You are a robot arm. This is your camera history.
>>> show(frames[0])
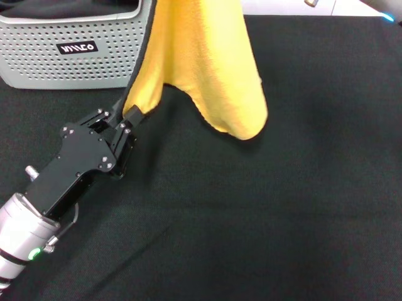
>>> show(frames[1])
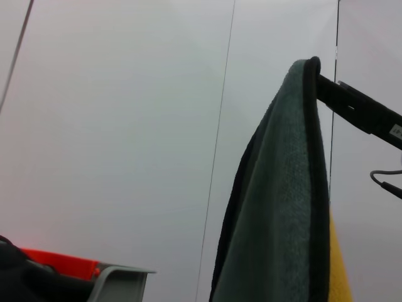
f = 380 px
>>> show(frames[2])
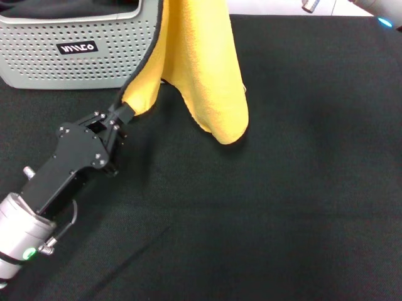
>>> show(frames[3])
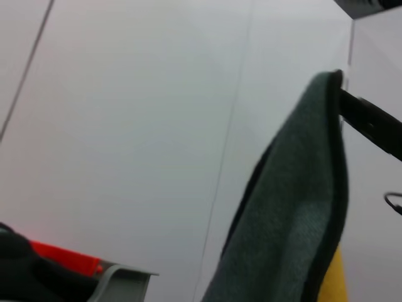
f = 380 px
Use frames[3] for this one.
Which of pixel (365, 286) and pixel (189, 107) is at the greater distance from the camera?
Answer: The more distant is pixel (365, 286).
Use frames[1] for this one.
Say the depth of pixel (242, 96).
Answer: About 81 cm.
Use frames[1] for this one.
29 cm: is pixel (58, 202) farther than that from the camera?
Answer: Yes.
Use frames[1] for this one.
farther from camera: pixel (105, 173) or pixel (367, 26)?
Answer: Pixel (367, 26) is the more distant one.
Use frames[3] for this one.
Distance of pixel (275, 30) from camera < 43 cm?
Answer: No.
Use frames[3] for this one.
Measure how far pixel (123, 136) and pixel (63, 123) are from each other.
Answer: It comes to 10 cm.
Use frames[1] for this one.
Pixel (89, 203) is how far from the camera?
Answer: 56 cm, roughly.
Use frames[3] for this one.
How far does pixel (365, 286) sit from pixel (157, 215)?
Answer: Best guess: 53 cm.
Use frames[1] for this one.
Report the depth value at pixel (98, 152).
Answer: I'd estimate 58 cm.
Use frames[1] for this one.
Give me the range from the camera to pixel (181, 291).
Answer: 66 cm, roughly.
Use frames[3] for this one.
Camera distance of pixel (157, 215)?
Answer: It's roughly 64 cm from the lens.
